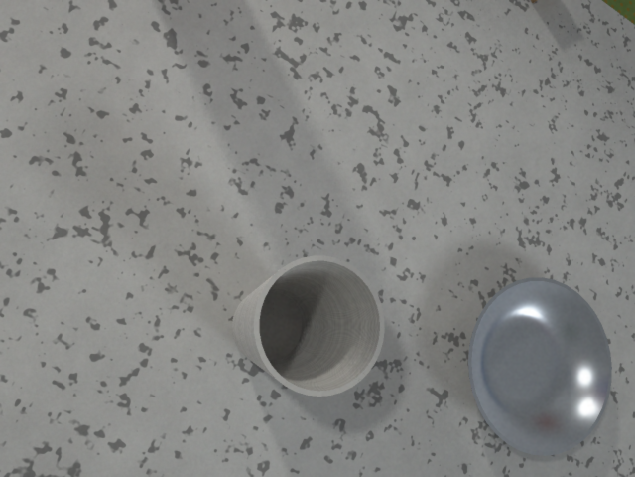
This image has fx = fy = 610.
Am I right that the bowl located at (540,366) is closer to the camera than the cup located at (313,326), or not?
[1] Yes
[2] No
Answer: [2] No
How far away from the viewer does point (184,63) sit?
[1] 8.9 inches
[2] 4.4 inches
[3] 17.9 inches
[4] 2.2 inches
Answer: [3] 17.9 inches
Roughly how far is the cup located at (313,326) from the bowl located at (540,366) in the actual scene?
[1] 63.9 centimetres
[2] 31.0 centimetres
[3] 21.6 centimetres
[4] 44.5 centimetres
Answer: [3] 21.6 centimetres
